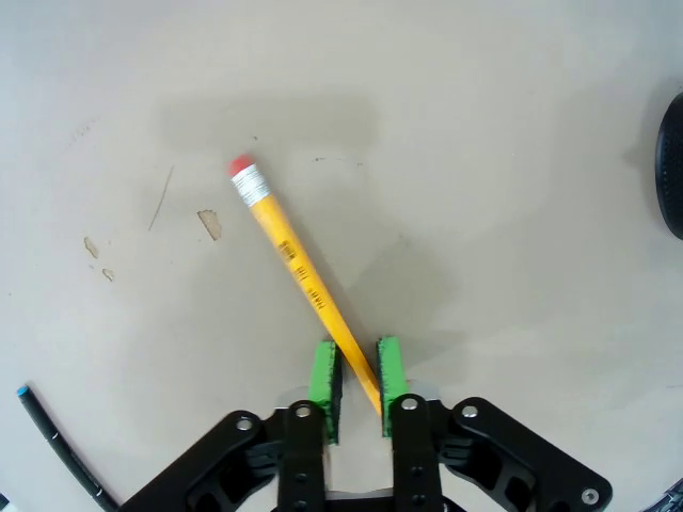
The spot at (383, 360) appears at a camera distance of 13.6 cm.
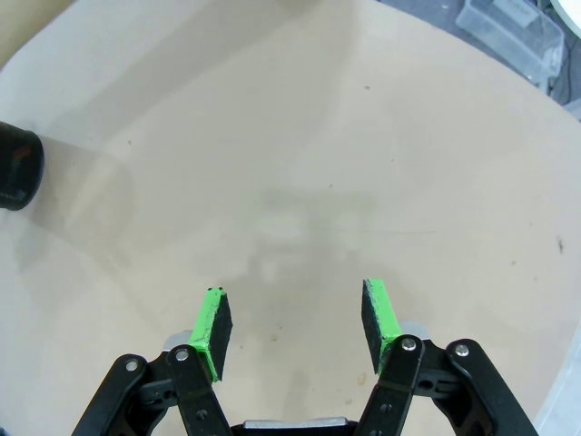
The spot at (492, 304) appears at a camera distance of 24.3 cm.
